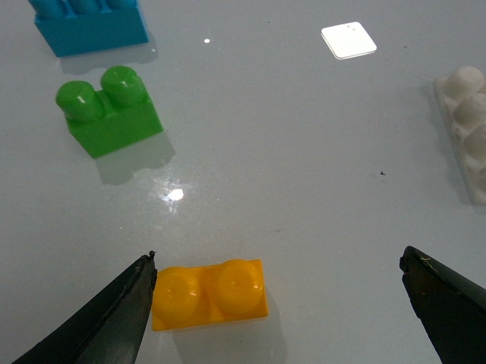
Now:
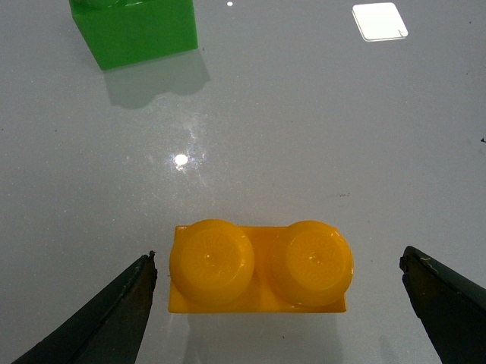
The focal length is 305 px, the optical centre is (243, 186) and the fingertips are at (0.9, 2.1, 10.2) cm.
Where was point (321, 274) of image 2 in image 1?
[239, 293]
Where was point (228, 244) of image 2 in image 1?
[181, 281]
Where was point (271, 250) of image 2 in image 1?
[211, 281]
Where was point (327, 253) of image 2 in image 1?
[242, 279]
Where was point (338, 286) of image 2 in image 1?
[251, 299]
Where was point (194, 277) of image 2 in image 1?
[162, 305]
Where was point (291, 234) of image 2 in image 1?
[221, 270]
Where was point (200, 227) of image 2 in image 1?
[164, 273]
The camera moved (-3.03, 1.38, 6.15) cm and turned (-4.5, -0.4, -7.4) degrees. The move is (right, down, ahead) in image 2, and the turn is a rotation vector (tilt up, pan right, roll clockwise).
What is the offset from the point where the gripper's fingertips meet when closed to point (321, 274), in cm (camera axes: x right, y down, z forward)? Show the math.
Match in image 1: (239, 293)
Lens distortion: small
Corrected for the turn = (239, 293) rotated by (4.5, 0.4, 7.4) degrees = (229, 266)
Disparity in x = 229 - 321 = -92 px
Pixels from centre = 229 - 243 = -14 px
Depth = (focal length * move right - pixels from centre * move ahead) / disparity = (305 * (-3.03) - (-14) * 6.15) / (-92) = (-924.15 - (-86.1)) / (-92) = -838.05 / (-92) = 9.1 cm
Right of the camera = (x - centre x) * depth / focal length = (321 - 243) * 9.1 / 305 = 2.3 cm
Down from the camera = (y - centre y) * depth / focal length = (274 - 186) * 9.1 / 305 = 2.6 cm
From the fingertips = (right, down, depth) - fingertips = (2.3, 2.6, 9.1) - (0.9, 2.1, 10.2) = (1.4, 0.5, -1.1) cm
Would closing now pinch that exact spot? yes
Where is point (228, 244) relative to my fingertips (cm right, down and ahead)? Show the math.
Match in image 1: (181, 281)
Lens distortion: small
Corrected for the turn = (181, 281) rotated by (4.5, 0.4, 7.4) degrees = (174, 247)
Disparity in x = 174 - 228 = -54 px
Pixels from centre = 174 - 243 = -69 px
Depth = (focal length * move right - pixels from centre * move ahead) / disparity = (305 * (-3.03) - (-69) * 6.15) / (-54) = (-924.15 - (-424.35)) / (-54) = -499.8 / (-54) = 9.3 cm
Right of the camera = (x - centre x) * depth / focal length = (228 - 243) * 9.3 / 305 = -0.5 cm
Down from the camera = (y - centre y) * depth / focal length = (244 - 186) * 9.3 / 305 = 1.8 cm
From the fingertips = (right, down, depth) - fingertips = (-0.5, 1.8, 9.3) - (0.9, 2.1, 10.2) = (-1.4, -0.3, -0.9) cm
Would closing now pinch that exact spot? yes
